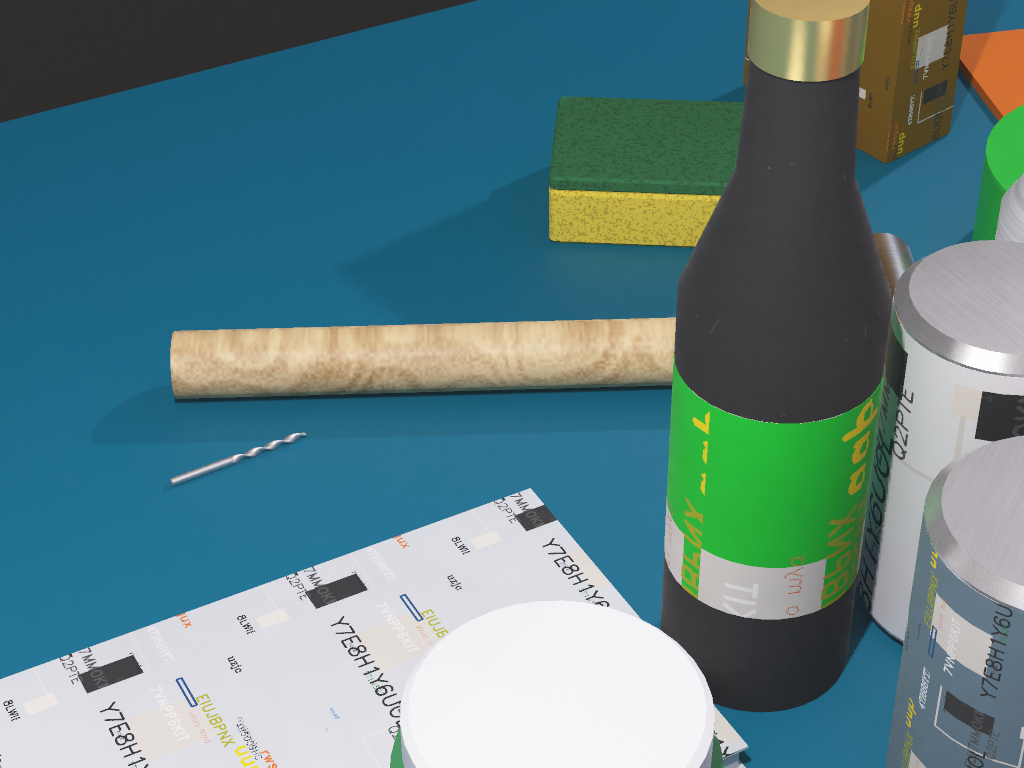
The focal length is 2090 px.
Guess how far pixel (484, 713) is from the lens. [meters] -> 0.473 meters.
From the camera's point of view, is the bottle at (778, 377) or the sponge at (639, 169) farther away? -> The sponge.
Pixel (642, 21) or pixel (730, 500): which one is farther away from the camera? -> Pixel (642, 21).
